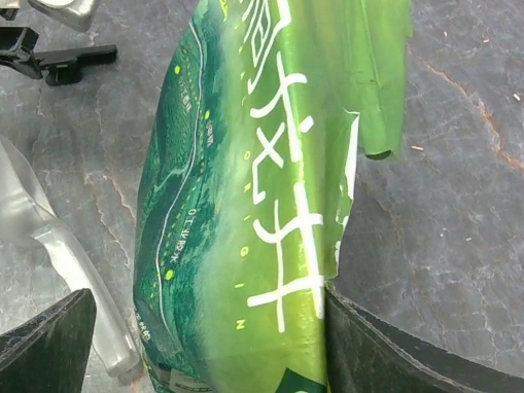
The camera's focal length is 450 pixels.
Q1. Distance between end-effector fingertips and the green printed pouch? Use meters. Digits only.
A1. 0.069

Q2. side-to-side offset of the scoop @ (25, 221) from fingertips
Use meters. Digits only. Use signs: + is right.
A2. -0.128

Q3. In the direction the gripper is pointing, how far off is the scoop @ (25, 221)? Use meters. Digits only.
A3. 0.134

